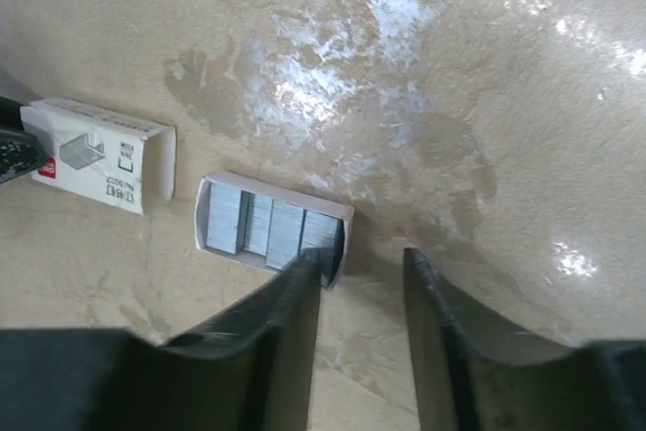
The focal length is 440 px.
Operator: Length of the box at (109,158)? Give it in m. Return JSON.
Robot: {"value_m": 0.052}
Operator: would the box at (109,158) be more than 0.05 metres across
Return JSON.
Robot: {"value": false}
